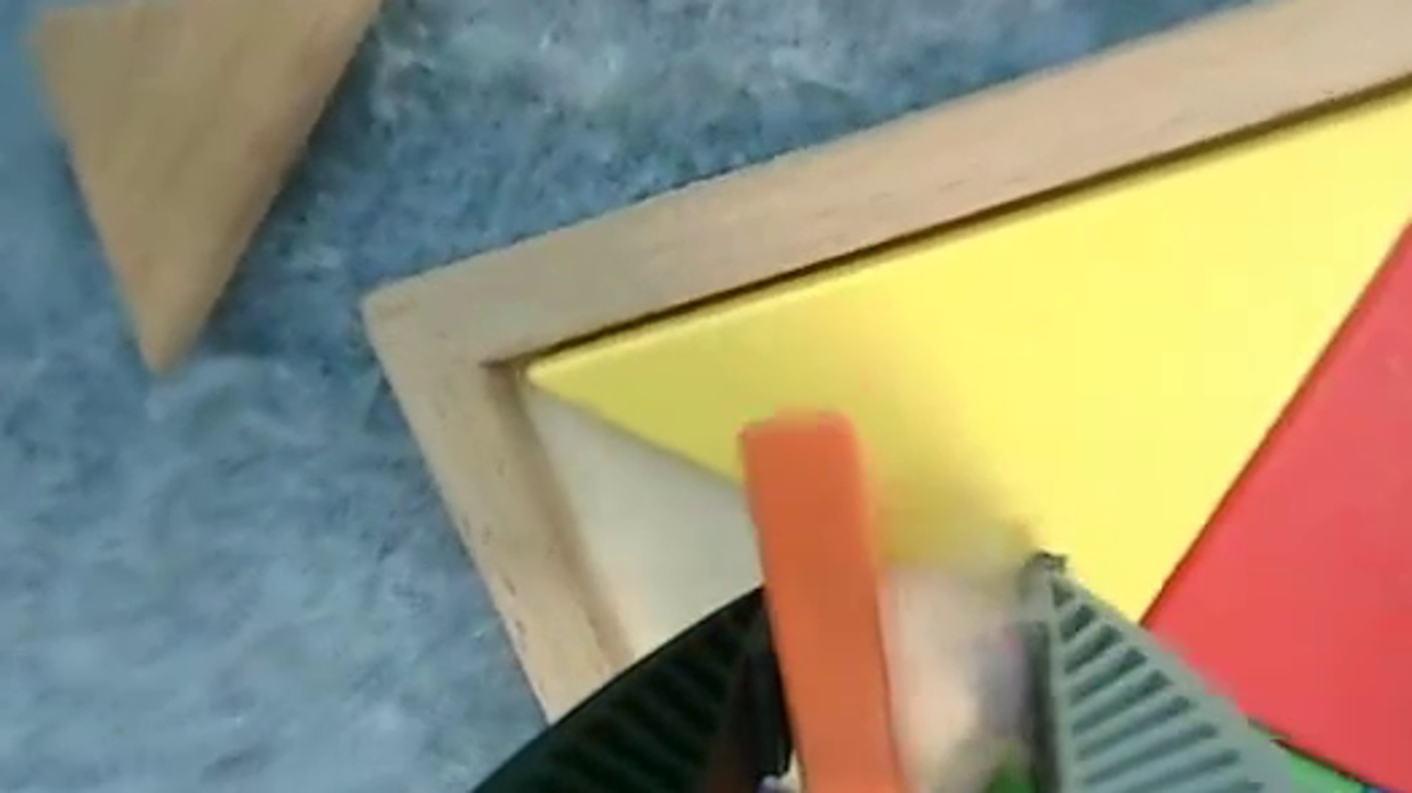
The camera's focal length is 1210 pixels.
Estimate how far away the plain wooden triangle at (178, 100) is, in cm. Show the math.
Real size ≈ 2.6 cm
Opposite edges: (42, 23), (292, 165)
Apparent size = √((292 - 42)² + (165 - 23)²) = 288 px
Distance from the camera = focal length × real size / apparent size = 1210 × 2.6 / 288 = 10.9 cm
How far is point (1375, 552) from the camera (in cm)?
12.8
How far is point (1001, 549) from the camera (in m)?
0.13
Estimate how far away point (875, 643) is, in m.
0.11
